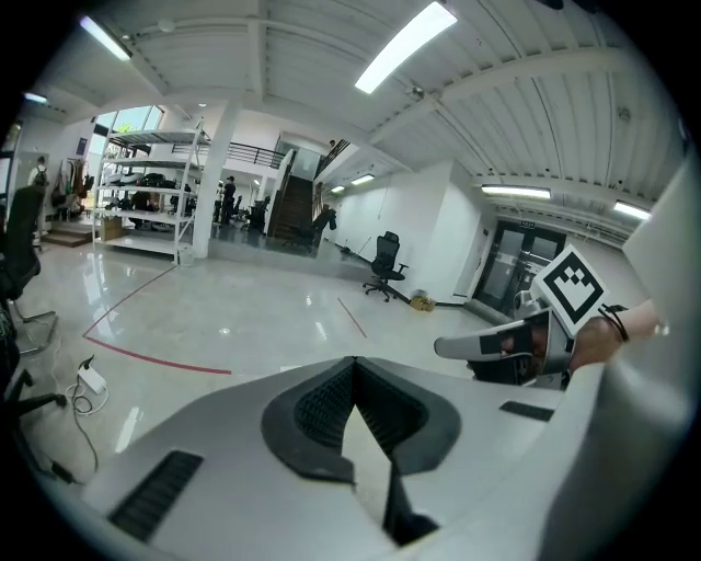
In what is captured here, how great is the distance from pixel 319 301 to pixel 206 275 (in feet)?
4.998

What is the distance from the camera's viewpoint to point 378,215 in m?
4.133

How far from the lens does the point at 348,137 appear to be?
240.2cm

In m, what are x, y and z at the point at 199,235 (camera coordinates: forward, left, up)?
(2.033, 2.411, 0.707)

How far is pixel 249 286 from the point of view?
1848 mm

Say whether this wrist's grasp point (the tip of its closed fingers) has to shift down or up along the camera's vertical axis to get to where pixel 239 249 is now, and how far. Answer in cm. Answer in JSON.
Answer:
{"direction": "up", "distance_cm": 56.6}

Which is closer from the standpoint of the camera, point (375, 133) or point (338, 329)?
point (338, 329)

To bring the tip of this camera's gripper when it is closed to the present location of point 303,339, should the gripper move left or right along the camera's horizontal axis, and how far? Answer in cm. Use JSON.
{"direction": "left", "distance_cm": 40.5}

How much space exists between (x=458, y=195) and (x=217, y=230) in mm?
5087

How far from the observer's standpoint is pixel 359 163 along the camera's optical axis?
3.822 meters

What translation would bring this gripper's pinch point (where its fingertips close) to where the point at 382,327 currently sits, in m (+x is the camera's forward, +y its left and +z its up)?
(1.759, -0.356, -0.505)

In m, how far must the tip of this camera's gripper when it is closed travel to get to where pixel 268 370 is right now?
1.084

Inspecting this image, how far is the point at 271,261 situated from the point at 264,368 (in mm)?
2214

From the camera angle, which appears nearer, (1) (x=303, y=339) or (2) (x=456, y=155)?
(1) (x=303, y=339)

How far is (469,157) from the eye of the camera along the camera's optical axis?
2062mm

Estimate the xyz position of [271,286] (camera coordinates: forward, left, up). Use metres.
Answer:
(2.052, 1.062, -0.094)

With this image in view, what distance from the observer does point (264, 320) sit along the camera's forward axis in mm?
1362

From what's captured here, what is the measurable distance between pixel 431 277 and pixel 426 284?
0.153 m

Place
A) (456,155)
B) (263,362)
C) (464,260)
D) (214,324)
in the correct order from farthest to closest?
(464,260), (456,155), (214,324), (263,362)

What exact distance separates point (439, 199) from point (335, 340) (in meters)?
2.813

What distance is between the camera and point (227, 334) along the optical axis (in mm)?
1034

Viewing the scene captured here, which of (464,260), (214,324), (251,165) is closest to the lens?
(214,324)

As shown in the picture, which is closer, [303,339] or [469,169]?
[303,339]

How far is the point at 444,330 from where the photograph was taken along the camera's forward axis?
2226mm

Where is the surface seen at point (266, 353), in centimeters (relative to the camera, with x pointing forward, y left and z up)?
(102.6, 59.4, -51.9)

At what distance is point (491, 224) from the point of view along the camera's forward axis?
339.3 cm

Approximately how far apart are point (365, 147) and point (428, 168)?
1316mm
